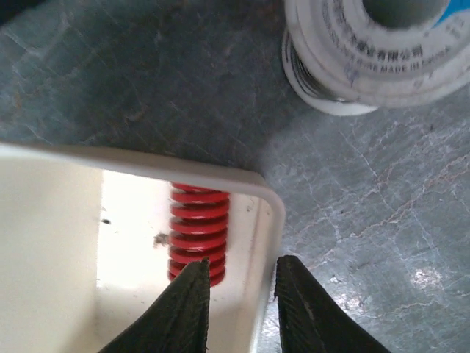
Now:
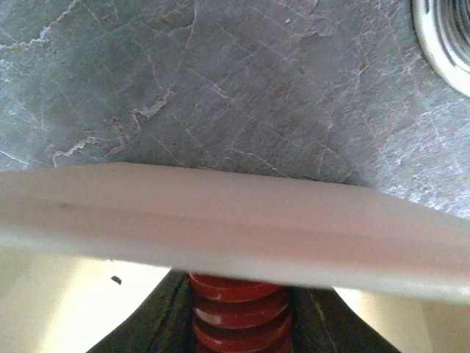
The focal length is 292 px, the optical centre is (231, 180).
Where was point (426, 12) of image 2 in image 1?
[287, 62]
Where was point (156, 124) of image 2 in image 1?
[138, 125]
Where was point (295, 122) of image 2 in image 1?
[218, 124]
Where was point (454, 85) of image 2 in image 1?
[309, 103]
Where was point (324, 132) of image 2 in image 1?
[236, 131]
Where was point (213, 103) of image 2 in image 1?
[170, 113]
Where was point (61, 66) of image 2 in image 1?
[83, 90]
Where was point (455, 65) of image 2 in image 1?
[306, 93]
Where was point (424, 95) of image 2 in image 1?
[293, 108]
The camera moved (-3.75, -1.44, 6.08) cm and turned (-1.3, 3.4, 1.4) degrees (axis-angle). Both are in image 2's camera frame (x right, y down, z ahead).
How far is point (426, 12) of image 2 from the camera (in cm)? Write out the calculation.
Same point in image 1: (287, 62)
Lens distortion: small
With the camera's turn undone = (287, 62) rotated by (1.3, -3.4, -1.4) degrees = (267, 54)
Disparity in x = 267 - 426 = -159 px
Pixels from centre = 267 - 231 = 36 px
Depth = (focal length · move right - pixels from centre · move ahead) / disparity = (292 · (-3.75) - 36 · 6.08) / (-159) = (-1095 - 218.88) / (-159) = -1313.88 / (-159) = 8.3 cm
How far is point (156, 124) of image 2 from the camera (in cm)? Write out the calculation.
Same point in image 1: (138, 125)
Lens distortion: small
With the camera's turn undone = (138, 125) rotated by (1.3, -3.4, -1.4) degrees = (117, 119)
Disparity in x = 117 - 156 = -39 px
Pixels from centre = 117 - 231 = -114 px
Depth = (focal length · move right - pixels from centre · move ahead) / disparity = (292 · (-3.75) - (-114) · 6.08) / (-39) = (-1095 - (-693.12)) / (-39) = -401.88 / (-39) = 10.3 cm
